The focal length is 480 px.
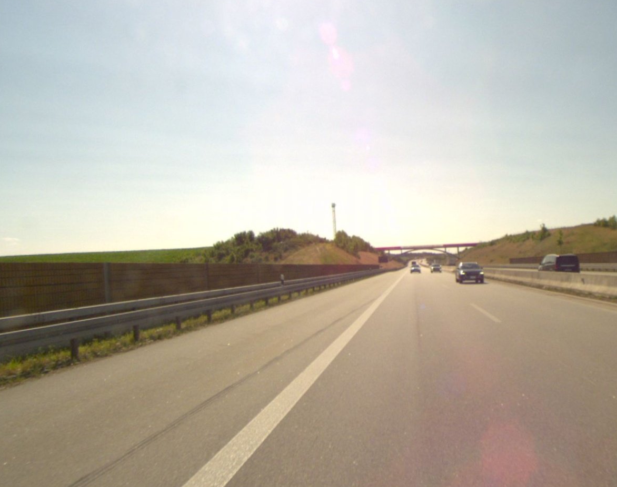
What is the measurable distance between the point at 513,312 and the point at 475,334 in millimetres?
4581

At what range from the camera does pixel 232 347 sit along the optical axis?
35.0 ft

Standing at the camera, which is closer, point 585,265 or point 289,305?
point 289,305

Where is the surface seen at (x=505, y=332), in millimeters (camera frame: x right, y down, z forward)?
(4563, 2043, 10275)

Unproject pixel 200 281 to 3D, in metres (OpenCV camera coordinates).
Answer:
(-3.71, 1.45, 18.90)

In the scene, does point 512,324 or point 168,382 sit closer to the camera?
point 168,382

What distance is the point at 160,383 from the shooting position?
306 inches

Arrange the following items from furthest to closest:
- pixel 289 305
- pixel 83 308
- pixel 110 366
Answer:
pixel 289 305, pixel 83 308, pixel 110 366

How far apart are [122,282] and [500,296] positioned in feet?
49.8

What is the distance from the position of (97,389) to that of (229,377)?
179 centimetres

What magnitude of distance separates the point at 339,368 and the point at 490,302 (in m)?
11.8

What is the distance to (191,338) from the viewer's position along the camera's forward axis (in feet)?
41.0

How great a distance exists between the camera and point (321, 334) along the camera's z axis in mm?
11805

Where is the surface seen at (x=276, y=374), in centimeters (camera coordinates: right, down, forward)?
(-42, 207, 771)

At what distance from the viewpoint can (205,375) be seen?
7993 millimetres

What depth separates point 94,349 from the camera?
11.9m

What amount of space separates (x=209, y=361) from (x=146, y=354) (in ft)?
6.49

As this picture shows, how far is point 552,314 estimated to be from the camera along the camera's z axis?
42.7ft

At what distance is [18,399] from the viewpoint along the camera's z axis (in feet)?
24.5

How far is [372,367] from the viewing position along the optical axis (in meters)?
7.66

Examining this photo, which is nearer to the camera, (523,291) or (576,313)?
(576,313)

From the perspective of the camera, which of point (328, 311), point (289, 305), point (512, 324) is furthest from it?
point (289, 305)

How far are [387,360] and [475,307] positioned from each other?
9286mm
